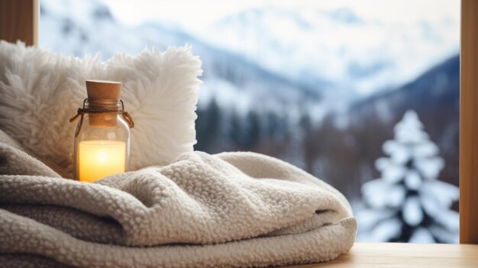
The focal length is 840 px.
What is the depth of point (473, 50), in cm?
144.2
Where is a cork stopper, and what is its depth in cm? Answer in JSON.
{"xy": [98, 102], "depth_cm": 127.6}
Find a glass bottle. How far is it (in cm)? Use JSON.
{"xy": [101, 134], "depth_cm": 131.7}
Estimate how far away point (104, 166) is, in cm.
130.2
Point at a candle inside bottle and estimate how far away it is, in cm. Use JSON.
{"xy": [100, 159], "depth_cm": 130.2}
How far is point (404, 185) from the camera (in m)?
1.79
